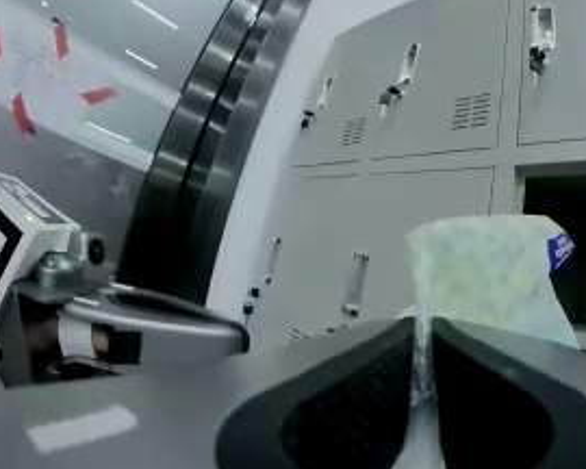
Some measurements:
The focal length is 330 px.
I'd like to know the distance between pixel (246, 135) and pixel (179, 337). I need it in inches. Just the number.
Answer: 27.5
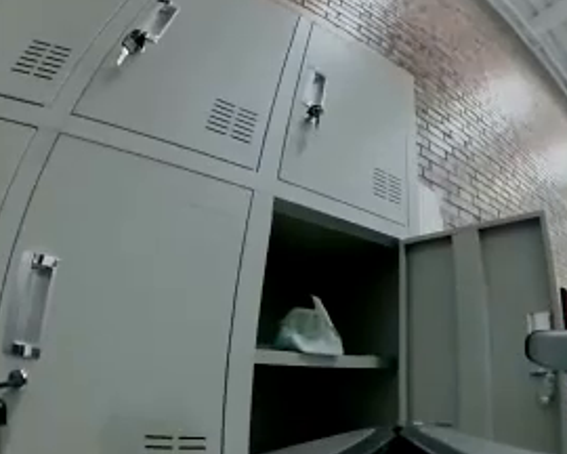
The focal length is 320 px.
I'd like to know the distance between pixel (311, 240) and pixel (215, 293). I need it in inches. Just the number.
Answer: 9.3
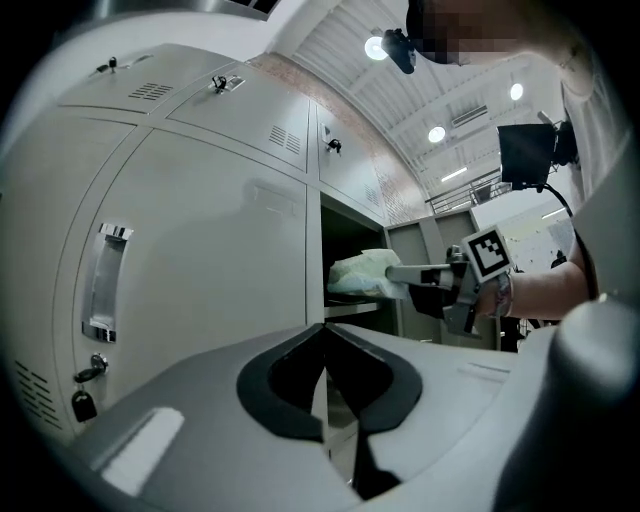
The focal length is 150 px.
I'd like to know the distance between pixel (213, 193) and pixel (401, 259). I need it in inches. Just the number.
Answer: 17.0
